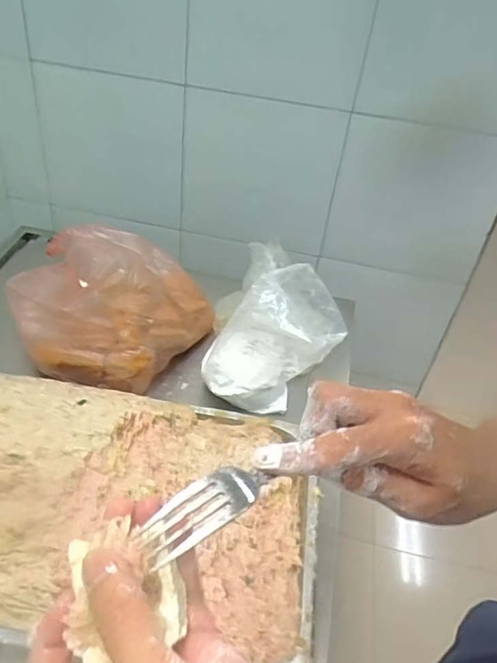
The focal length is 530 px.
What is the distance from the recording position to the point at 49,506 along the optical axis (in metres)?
0.62

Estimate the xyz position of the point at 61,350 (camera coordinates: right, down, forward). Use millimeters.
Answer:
(-297, 30, 842)

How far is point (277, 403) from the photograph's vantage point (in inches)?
33.28

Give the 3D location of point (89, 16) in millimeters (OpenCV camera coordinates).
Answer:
(-408, -808, 1336)

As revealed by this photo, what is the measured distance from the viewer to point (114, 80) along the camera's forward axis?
1440 mm

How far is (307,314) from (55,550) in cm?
44.2

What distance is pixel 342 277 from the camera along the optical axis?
5.596 feet

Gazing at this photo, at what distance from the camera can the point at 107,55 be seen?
1.40m

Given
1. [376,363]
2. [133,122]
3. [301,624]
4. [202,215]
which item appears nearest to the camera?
[301,624]

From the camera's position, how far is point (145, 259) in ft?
2.93

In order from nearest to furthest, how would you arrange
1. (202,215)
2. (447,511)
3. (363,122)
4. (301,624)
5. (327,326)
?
(447,511) < (301,624) < (327,326) < (363,122) < (202,215)

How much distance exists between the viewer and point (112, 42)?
4.474 feet

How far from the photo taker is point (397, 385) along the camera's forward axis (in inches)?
80.55

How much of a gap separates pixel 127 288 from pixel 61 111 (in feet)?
3.20

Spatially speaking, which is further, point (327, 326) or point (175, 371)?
point (175, 371)

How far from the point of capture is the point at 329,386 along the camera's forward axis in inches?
12.63

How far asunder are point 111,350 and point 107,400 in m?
0.11

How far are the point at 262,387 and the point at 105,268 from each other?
11.94 inches

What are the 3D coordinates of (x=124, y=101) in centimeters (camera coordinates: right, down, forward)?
(-35.0, -64.8, 147.4)

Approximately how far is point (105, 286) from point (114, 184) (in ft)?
3.14

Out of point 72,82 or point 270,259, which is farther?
point 72,82

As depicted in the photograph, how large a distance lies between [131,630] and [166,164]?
1.53m

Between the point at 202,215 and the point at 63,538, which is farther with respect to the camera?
the point at 202,215
